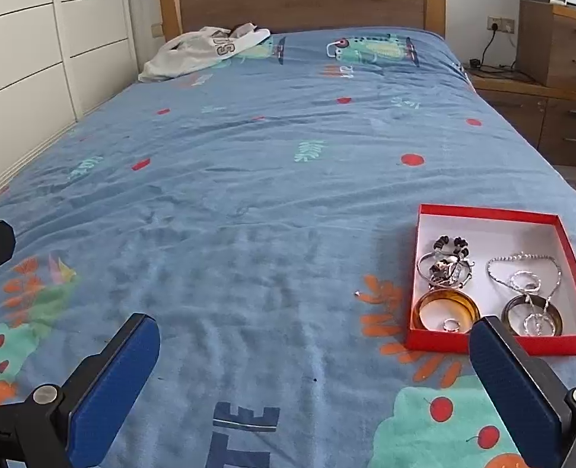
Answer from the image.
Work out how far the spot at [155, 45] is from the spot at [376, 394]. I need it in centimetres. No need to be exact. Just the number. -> 226
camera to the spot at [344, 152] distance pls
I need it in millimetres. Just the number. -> 685
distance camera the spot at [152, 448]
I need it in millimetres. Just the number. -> 279
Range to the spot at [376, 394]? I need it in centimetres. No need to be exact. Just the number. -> 30
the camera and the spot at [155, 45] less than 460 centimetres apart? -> Yep.
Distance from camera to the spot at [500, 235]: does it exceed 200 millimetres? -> Yep.
